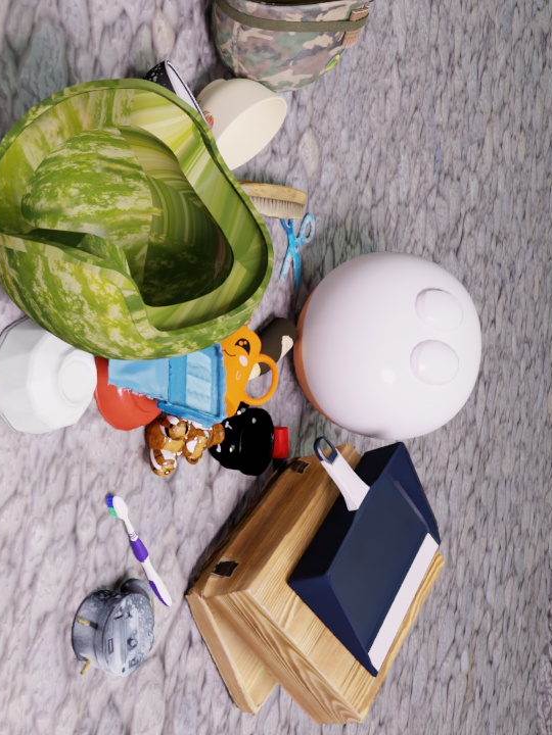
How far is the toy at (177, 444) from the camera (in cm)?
109.8
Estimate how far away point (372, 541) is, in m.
1.111
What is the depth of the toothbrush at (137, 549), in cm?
107.2
